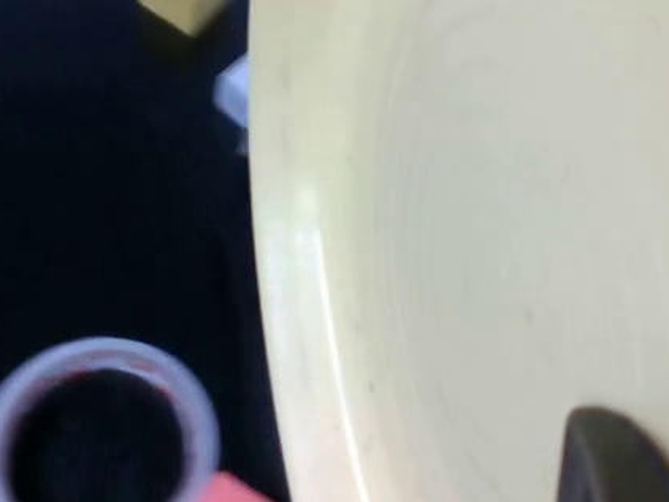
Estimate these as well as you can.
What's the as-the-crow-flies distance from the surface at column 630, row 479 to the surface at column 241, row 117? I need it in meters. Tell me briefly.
About 0.403 m, straight-line.
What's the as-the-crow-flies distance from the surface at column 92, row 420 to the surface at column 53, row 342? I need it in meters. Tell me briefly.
About 0.040 m, straight-line.
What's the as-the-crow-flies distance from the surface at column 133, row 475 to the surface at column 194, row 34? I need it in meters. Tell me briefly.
About 0.232 m, straight-line.
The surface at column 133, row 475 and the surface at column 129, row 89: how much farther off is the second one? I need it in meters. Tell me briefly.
Around 0.078 m, I think.
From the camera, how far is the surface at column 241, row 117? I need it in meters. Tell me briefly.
It's roughly 0.483 m from the lens.
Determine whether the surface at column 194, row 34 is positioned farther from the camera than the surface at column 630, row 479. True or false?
True.
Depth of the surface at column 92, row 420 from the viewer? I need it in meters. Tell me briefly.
Approximately 0.411 m.
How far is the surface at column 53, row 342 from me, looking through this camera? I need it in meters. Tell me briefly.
It's roughly 0.423 m from the lens.
